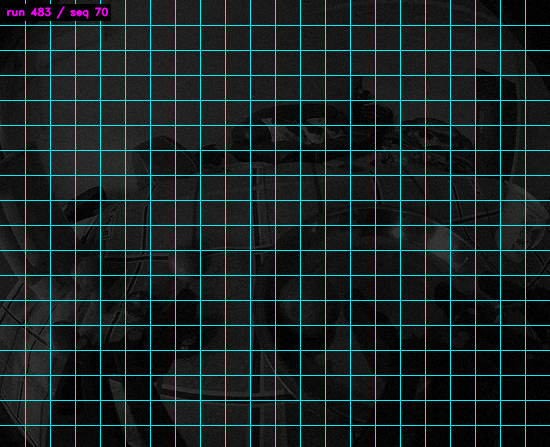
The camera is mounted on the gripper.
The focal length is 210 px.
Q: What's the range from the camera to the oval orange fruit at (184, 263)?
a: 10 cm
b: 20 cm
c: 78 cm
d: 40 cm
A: b
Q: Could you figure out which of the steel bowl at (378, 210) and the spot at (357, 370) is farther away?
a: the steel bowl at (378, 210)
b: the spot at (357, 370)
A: a
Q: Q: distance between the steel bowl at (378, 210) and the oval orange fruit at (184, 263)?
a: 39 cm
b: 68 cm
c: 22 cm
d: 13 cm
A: c
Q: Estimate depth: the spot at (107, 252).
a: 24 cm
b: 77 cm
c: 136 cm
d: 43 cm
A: a
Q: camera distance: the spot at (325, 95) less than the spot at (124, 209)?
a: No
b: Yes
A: a
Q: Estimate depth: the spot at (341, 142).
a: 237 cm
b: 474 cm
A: a
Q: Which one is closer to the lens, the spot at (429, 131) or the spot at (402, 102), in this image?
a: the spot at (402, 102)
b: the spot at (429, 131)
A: b
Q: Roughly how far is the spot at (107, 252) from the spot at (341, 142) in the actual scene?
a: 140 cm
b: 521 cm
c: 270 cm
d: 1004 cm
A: c
